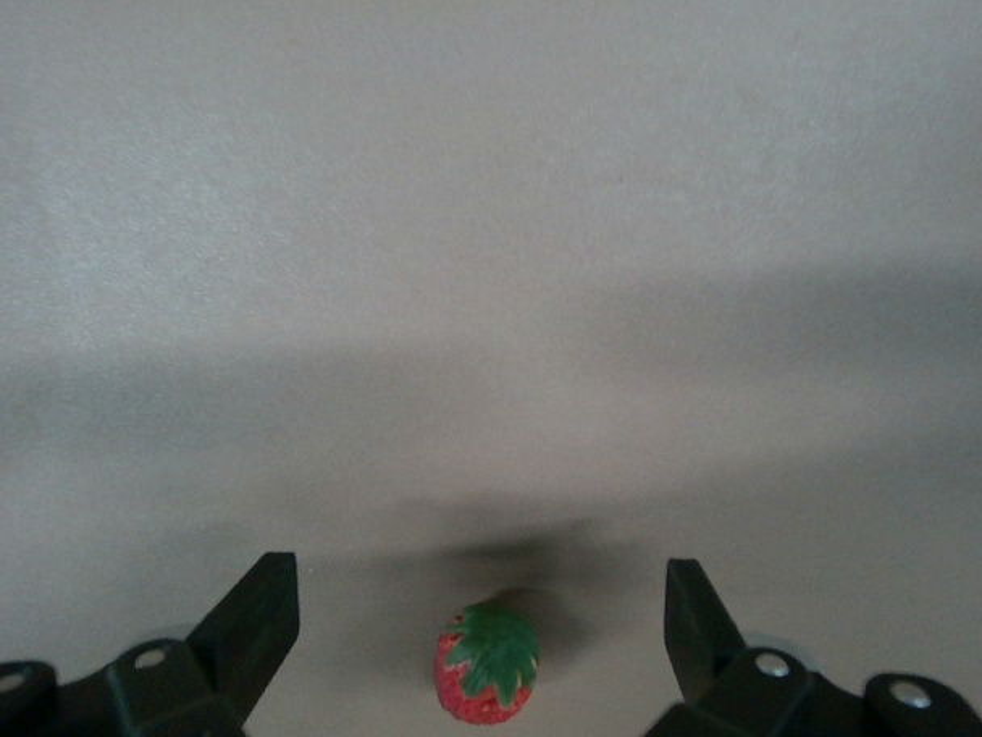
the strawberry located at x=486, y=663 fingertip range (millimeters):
24
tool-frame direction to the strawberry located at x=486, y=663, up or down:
down
